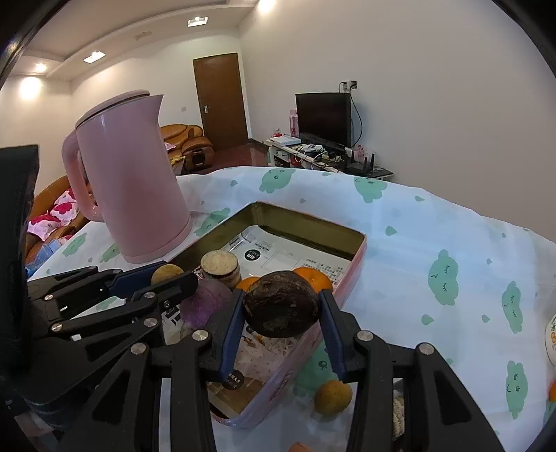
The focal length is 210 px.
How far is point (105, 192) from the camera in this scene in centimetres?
20.3

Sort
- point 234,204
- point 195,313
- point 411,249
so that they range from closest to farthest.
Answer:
point 195,313 → point 411,249 → point 234,204

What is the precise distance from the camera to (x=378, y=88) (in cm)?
110.2

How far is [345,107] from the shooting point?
4.294 ft

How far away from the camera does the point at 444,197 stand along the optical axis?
0.985m

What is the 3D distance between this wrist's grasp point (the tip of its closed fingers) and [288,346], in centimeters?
6.3

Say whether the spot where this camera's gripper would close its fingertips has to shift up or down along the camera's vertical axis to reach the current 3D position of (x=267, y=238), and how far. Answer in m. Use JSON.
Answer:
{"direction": "up", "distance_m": 0.038}

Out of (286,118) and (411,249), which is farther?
(286,118)

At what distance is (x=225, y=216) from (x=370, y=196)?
0.209 metres

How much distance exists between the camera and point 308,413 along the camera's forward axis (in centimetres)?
11.6

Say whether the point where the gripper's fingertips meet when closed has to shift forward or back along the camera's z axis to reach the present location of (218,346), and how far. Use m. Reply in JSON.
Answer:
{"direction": "back", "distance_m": 0.060}

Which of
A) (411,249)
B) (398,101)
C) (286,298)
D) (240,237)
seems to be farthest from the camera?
(398,101)

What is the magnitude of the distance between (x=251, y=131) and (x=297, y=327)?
4417 millimetres

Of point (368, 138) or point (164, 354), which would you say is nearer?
point (164, 354)

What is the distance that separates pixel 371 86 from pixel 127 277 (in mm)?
1698

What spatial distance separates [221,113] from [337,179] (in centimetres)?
424.1

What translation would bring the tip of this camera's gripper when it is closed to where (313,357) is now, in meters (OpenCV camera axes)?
(0.026, 0.060, 0.025)

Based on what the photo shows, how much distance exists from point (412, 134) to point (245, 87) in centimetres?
358.2

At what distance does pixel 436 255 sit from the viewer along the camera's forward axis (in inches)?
7.93

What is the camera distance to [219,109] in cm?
348.4

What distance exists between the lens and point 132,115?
0.176 metres

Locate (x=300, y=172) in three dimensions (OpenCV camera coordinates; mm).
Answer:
(28, -96, 298)

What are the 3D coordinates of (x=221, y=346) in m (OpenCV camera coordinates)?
(-0.022, 0.039, 0.069)

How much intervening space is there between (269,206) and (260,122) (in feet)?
11.847

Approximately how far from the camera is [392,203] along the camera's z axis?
232 millimetres

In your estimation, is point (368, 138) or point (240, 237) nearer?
point (240, 237)

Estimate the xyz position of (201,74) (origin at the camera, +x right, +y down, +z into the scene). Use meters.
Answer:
(-1.508, -3.128, 2.956)
